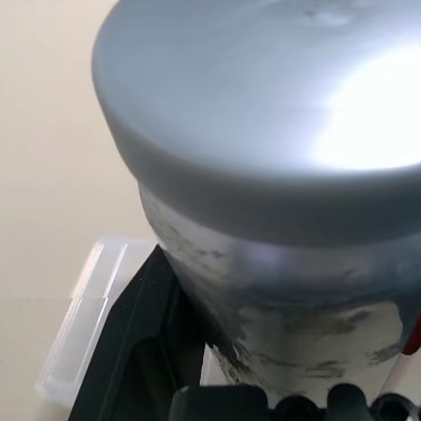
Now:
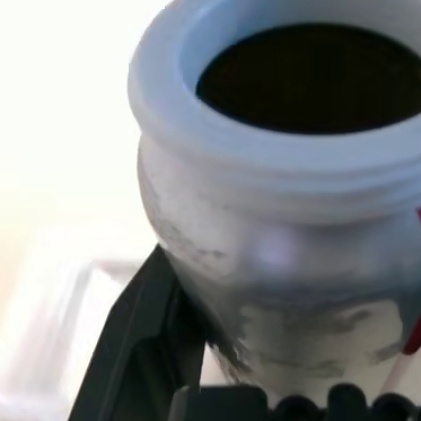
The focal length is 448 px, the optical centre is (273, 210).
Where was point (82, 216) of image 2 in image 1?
[127, 227]
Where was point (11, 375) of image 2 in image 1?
[62, 369]
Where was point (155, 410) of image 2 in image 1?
on the gripper
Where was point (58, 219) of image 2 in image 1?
[104, 229]
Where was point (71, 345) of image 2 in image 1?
hidden
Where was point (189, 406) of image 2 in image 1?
on the gripper
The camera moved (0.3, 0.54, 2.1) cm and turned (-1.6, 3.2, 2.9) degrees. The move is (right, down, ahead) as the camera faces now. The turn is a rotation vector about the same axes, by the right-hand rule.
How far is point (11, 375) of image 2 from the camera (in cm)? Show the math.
Match in image 1: (62, 369)
Lens distortion: small
Corrected for the turn = (62, 369) rotated by (1.6, -3.2, -2.9) degrees = (41, 371)
Parallax in x = 41 - 11 = 30 px
Pixels from centre = 41 - 273 = -232 px
Depth = (focal length · move right - pixels from centre · move ahead) / parallax = (448 · 0.3 - (-232) · 2.1) / 30 = (134.4 - (-487.2)) / 30 = 621.6 / 30 = 20.7 cm
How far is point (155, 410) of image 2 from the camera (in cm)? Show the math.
Match in image 1: it moves with the camera, so can't triangulate
Depth by eye ≈ 8.3 cm
